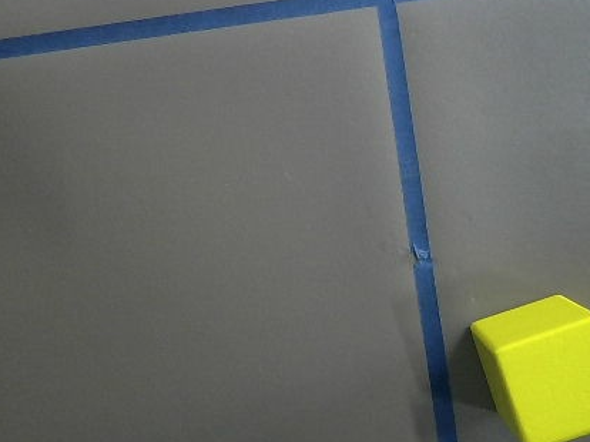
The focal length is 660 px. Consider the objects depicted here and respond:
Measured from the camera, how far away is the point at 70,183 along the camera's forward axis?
0.341m

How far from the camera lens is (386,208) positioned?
0.335 m

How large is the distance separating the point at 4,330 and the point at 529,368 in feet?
0.839

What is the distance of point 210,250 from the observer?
0.340m

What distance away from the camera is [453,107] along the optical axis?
32.9cm

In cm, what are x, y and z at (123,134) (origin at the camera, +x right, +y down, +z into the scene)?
(-8.7, -4.4, 33.8)

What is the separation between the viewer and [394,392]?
341 millimetres

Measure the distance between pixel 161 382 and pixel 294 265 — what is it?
90mm

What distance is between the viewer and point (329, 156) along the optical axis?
0.334m

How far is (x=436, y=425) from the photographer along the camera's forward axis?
34.2 cm

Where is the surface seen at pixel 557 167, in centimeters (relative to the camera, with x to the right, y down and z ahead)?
(13.3, -2.7, 32.9)

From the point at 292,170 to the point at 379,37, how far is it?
0.263 feet

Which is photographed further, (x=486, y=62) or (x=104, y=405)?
(x=104, y=405)

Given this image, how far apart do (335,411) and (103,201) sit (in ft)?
0.520

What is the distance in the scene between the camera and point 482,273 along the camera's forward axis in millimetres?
335

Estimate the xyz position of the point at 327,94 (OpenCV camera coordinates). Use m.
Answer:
(0.016, -0.064, 0.332)

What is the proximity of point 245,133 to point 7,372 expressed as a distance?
0.171 metres

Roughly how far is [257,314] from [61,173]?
0.122 meters

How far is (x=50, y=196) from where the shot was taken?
0.342 m
